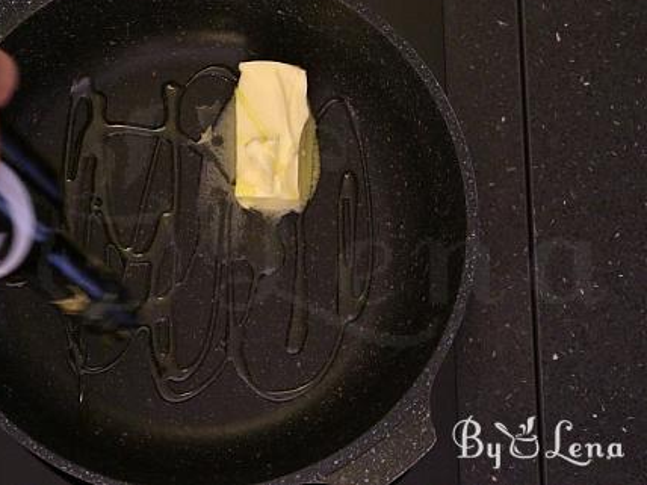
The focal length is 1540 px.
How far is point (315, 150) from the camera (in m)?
0.768
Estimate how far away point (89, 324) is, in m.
0.753
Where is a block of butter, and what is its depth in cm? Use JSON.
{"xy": [274, 139], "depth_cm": 75.1}
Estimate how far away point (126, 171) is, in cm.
76.6
